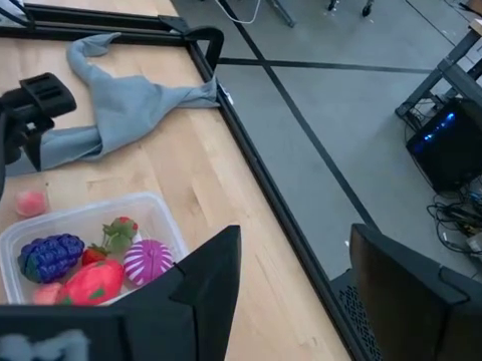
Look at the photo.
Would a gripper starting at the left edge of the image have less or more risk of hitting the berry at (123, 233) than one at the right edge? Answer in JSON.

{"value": "more"}

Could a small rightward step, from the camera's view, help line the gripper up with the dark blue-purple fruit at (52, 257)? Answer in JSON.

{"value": "no"}

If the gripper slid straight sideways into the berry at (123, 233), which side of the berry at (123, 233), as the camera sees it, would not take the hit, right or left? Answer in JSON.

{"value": "left"}

